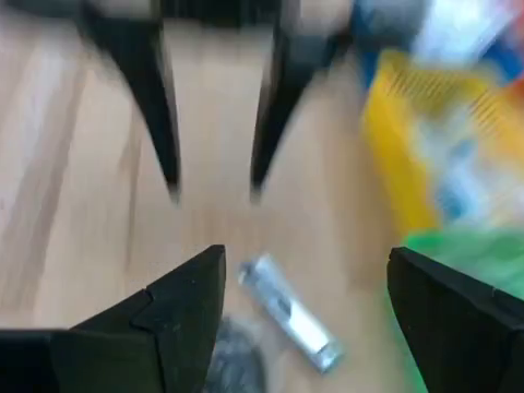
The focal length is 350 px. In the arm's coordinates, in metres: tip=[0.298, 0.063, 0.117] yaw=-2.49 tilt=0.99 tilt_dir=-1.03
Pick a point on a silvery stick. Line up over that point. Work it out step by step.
Silvery stick: at (289, 311)
Spot straight below the gripper: (256, 349)
Offset right in the picture ≈ 0.020 m
Offset up in the picture ≈ 0.021 m
Picture right, in the arm's axes = (cos(yaw), sin(yaw)) = (cos(-2.49), sin(-2.49)) = (-0.795, -0.606)
Picture up, in the arm's axes = (-sin(yaw), cos(yaw)) = (0.606, -0.795)
Move = offset right × picture right + offset up × picture up = 0.020 × (-0.795, -0.606) + 0.021 × (0.606, -0.795) = (-0.003, -0.029) m
New position = tip + move = (0.298, 0.063) + (-0.003, -0.029) = (0.295, 0.034) m
Length of the move = √((-0.003)² + (-0.029)²) = 0.029 m
Lined up before moving (within 0.02 m)? 0.029 ≥ 0.02, so no
